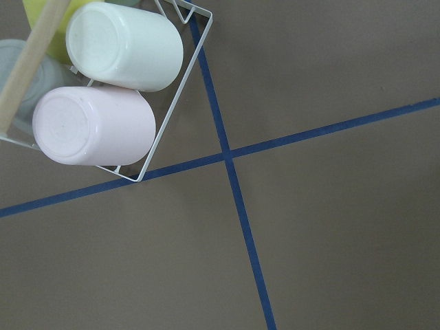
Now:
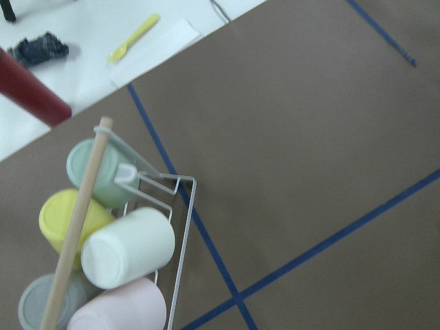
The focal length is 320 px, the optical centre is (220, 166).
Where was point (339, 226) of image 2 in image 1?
[358, 112]
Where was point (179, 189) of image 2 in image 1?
[190, 21]
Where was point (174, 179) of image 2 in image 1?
[188, 8]
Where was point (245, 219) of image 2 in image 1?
[259, 76]
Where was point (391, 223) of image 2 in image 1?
[411, 125]
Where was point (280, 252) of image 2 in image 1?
[286, 121]
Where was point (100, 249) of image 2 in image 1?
[96, 24]
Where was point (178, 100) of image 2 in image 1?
out of view
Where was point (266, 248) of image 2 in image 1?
[272, 113]
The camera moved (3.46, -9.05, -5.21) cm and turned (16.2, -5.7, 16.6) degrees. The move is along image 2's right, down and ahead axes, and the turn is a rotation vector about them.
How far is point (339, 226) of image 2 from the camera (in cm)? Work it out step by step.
Match in image 1: (358, 112)
Lens distortion: small
Corrected for the turn = (358, 112) rotated by (-16.2, 5.7, -16.6) degrees = (384, 159)
Parallax in y = 159 - 226 = -67 px
Pixels from centre = 159 - 166 = -7 px
Depth = (focal length × move down - pixels from centre × move ahead) / parallax = (320 × (-9.05) - (-7) × (-5.21)) / (-67) = (-2896 - 36.47) / (-67) = -2932.47 / (-67) = 43.8 cm
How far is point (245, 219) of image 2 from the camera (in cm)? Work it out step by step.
Match in image 1: (259, 76)
Lens distortion: small
Corrected for the turn = (259, 76) rotated by (-16.2, 5.7, -16.6) degrees = (275, 155)
Parallax in y = 155 - 219 = -64 px
Pixels from centre = 155 - 166 = -11 px
Depth = (focal length × move down - pixels from centre × move ahead) / parallax = (320 × (-9.05) - (-11) × (-5.21)) / (-64) = (-2896 - 57.31) / (-64) = -2953.31 / (-64) = 46.1 cm
